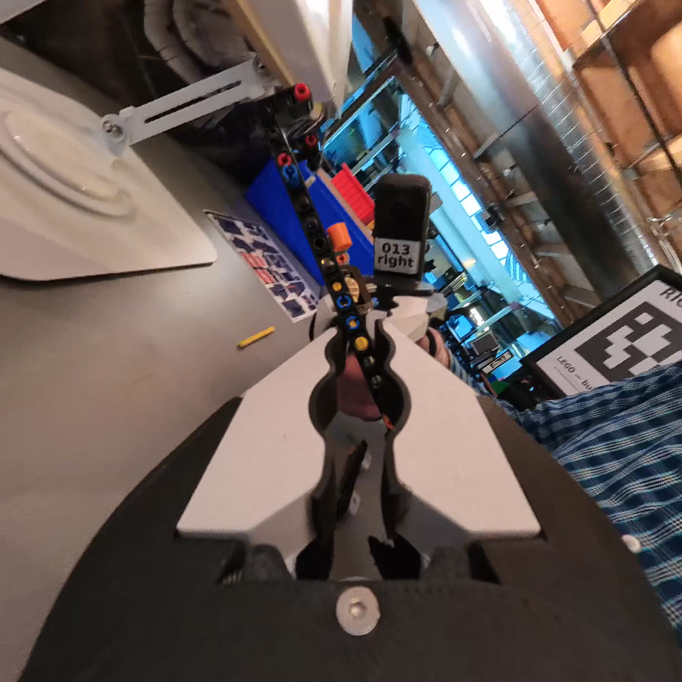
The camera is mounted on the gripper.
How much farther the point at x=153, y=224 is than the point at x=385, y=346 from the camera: 18.5 cm.
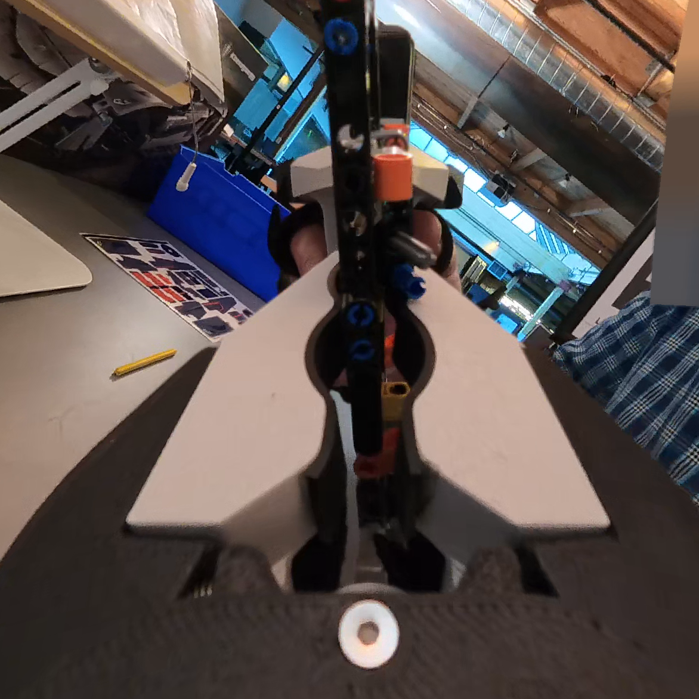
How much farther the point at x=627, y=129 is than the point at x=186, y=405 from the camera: 340.5 cm.
